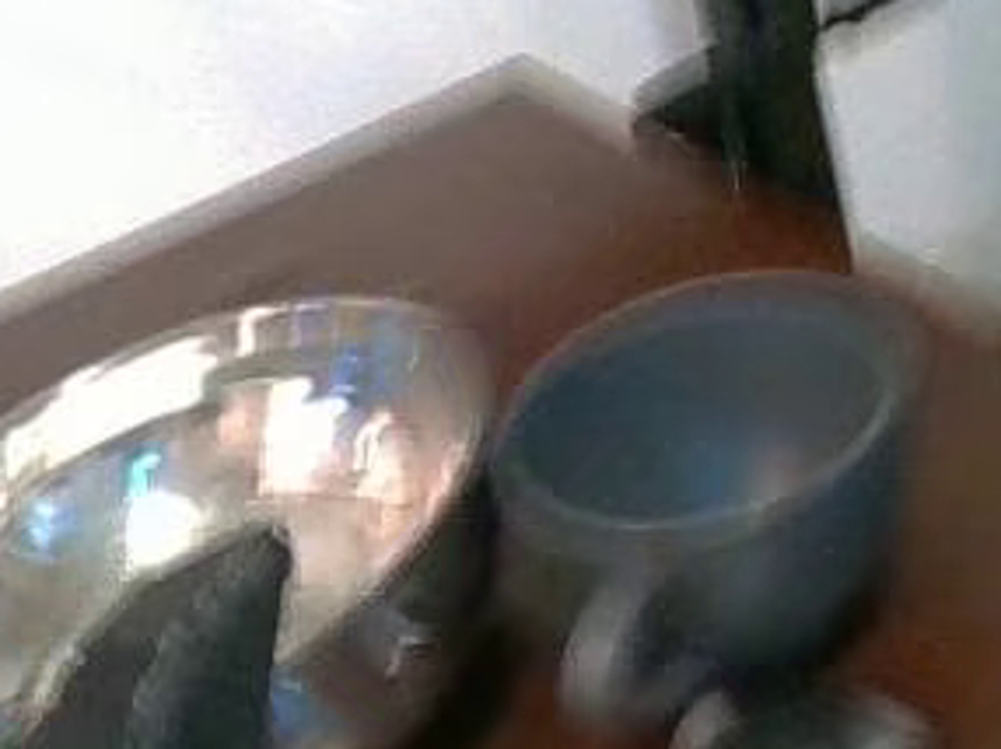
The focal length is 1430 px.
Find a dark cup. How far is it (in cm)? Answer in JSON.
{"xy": [698, 470], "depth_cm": 33.9}
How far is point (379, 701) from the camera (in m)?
0.295
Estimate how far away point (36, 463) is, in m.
0.386
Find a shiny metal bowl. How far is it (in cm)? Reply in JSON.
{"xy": [323, 418], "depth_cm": 36.9}
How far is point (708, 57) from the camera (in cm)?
90.5
